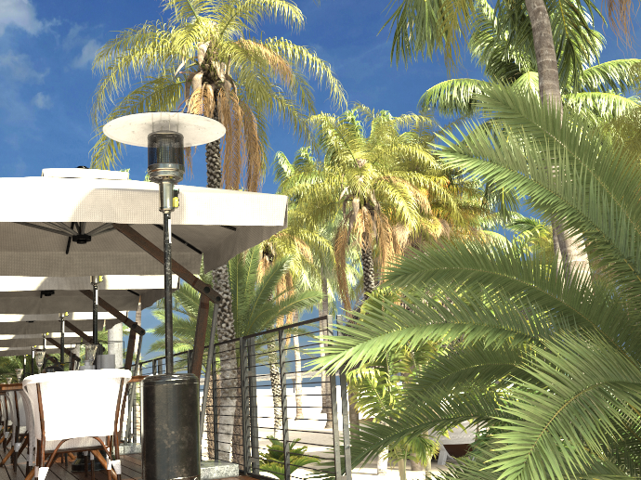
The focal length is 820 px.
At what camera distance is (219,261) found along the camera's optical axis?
721 cm

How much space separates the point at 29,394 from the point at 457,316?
258cm

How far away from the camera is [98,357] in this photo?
601 centimetres

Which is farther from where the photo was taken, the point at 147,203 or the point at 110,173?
the point at 110,173

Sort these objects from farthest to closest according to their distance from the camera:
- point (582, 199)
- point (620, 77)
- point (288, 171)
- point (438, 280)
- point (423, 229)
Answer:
point (288, 171) > point (620, 77) > point (423, 229) > point (438, 280) > point (582, 199)

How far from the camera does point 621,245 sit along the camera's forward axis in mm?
4628

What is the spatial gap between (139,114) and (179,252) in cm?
320

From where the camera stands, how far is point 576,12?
581 inches

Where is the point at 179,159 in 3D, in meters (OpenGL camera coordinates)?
(-0.81, 0.47, -4.80)

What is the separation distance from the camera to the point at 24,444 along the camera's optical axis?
29.8 feet

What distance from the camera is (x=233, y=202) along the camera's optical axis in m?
5.44

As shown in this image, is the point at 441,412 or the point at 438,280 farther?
the point at 438,280

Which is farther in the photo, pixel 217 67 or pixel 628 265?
pixel 217 67

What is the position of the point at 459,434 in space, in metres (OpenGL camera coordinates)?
(3.91, -5.48, -23.20)

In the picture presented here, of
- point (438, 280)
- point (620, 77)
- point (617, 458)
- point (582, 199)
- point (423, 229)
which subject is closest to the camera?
point (582, 199)

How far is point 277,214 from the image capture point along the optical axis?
554 cm

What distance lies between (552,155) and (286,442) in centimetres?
254

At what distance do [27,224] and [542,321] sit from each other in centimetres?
393

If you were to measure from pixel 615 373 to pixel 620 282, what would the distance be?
219 centimetres

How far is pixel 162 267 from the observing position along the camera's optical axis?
762 cm

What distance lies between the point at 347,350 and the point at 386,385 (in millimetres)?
9458

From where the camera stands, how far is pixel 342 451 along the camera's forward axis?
206 inches

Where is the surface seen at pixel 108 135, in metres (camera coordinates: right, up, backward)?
(-1.25, 0.62, -4.92)
